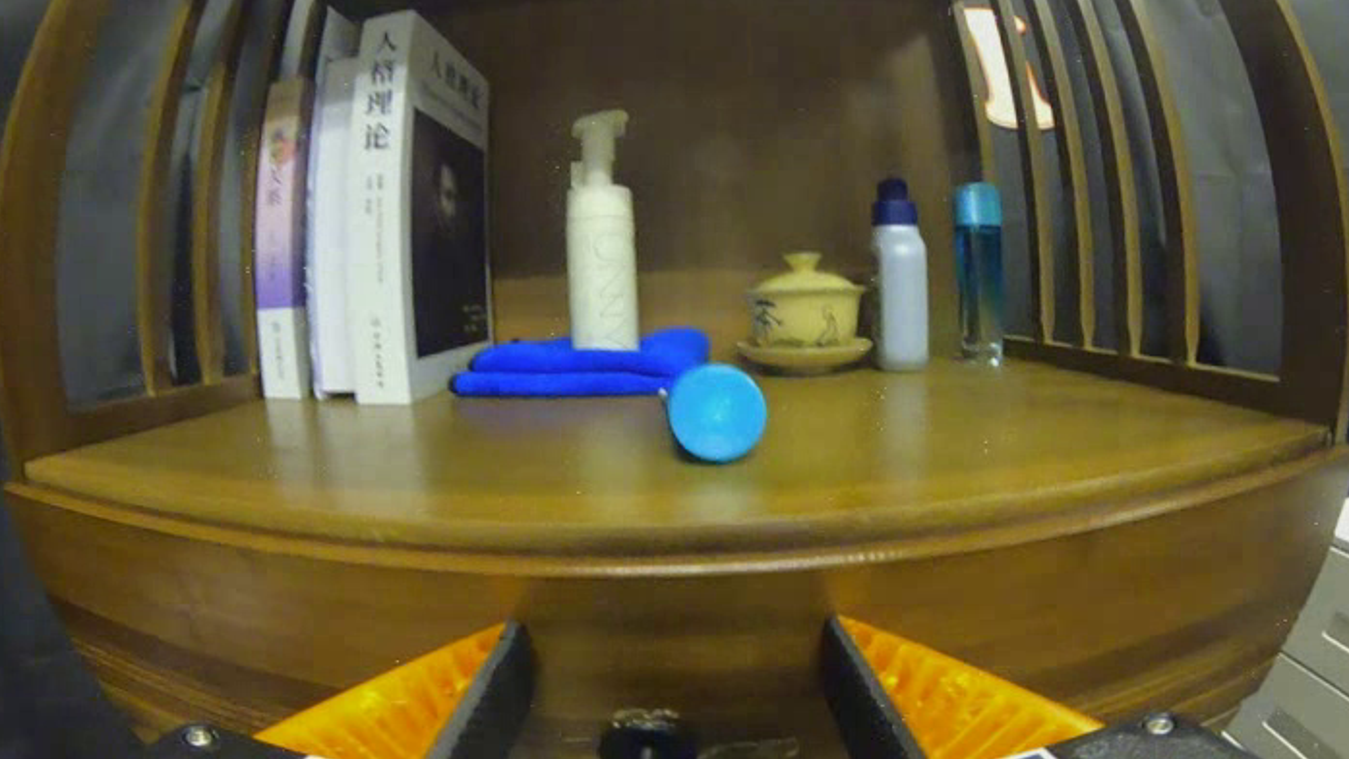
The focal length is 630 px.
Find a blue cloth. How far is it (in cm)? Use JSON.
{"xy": [521, 366], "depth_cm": 35.1}
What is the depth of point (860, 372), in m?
0.386
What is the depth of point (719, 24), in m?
0.457
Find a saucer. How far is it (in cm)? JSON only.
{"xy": [786, 357], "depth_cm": 37.8}
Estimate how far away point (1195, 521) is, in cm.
13.8
